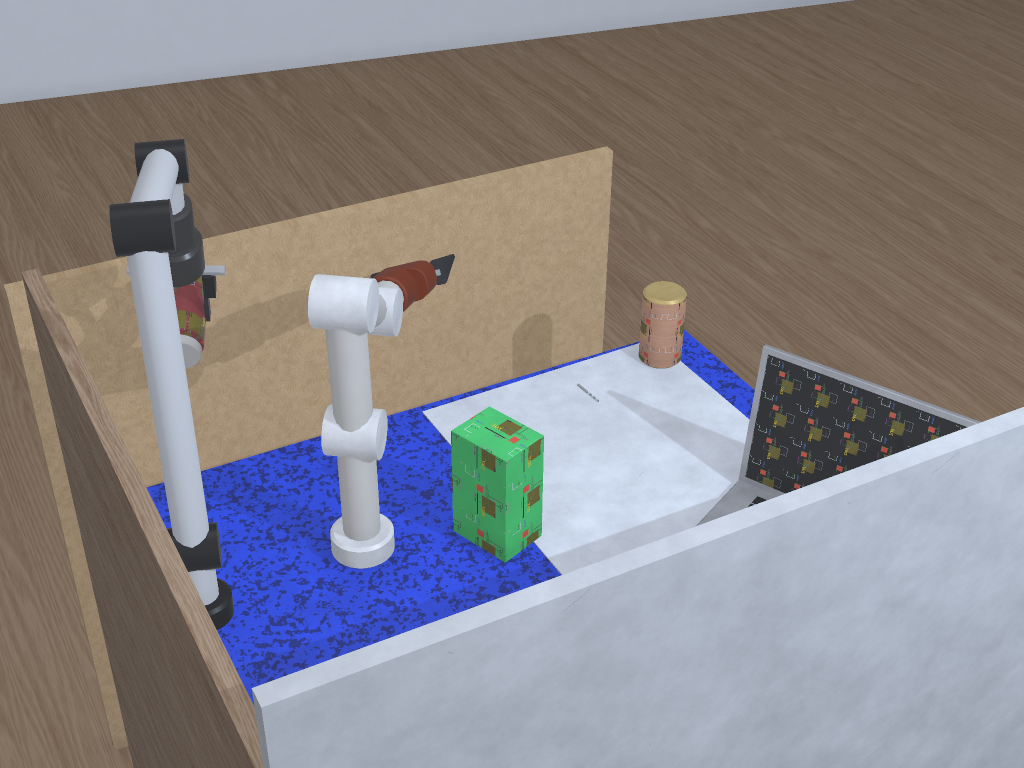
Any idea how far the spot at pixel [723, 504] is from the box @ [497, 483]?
About 0.33 meters

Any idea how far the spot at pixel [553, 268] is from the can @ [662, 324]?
About 0.35 meters

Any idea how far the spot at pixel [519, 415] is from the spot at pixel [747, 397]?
About 0.35 meters

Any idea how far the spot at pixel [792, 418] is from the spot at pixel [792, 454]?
About 0.05 meters

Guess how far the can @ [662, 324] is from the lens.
About 2.08 meters

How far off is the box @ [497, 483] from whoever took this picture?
About 1.70 meters

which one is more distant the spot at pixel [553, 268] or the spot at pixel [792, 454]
The spot at pixel [553, 268]

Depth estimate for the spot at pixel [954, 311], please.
About 3.70 meters

